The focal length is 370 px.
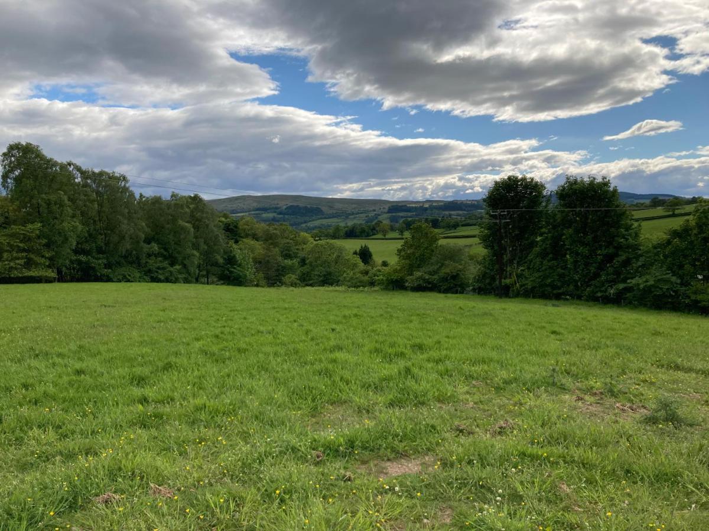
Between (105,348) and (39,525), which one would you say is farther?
(105,348)

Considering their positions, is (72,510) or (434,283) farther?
(434,283)

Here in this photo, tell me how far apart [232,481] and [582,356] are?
9.27m

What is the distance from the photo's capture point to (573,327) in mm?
14758

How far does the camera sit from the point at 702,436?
5.23m

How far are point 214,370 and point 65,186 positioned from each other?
2008 inches

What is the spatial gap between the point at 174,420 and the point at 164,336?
23.1 feet

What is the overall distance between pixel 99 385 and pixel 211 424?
3342 millimetres

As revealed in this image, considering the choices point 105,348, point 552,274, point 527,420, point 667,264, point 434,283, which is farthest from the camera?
point 434,283

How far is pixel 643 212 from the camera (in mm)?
66062

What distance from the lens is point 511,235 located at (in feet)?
142

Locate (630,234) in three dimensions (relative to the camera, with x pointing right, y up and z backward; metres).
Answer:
(25.18, 2.83, -33.50)

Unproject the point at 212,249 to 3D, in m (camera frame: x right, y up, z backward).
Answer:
(-25.02, 2.76, -64.56)

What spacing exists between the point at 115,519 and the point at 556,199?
43.2 metres

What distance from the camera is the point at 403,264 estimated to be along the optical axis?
4991 centimetres

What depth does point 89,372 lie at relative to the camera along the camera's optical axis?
8.10 m

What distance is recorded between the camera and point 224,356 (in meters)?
9.54

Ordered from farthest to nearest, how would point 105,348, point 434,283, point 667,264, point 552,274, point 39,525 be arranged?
point 434,283, point 552,274, point 667,264, point 105,348, point 39,525

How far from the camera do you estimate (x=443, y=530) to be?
342cm

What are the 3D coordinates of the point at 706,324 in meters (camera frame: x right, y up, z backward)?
(17.06, -2.85, -17.75)

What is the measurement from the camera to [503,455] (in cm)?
461

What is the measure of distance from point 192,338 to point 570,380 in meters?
10.4

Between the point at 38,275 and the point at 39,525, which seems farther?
the point at 38,275
